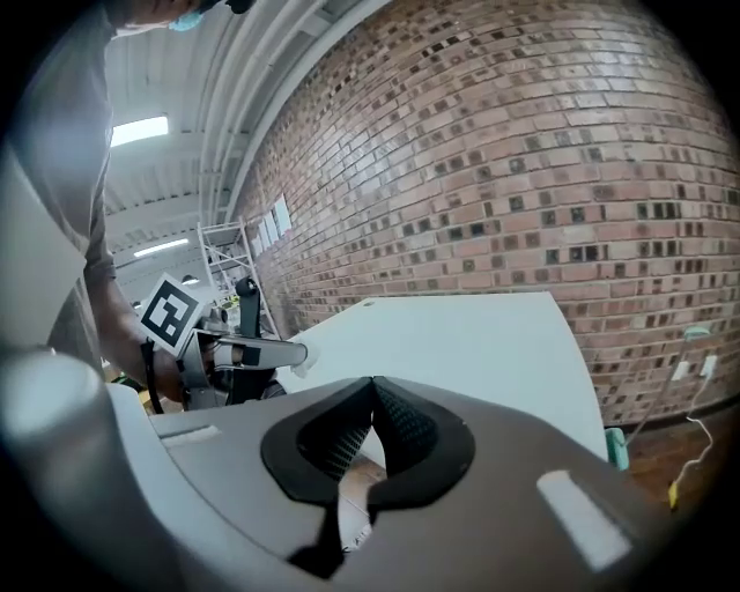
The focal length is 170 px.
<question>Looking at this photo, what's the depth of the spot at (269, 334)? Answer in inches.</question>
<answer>99.2in</answer>
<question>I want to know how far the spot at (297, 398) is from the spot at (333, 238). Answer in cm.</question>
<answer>99.9cm</answer>
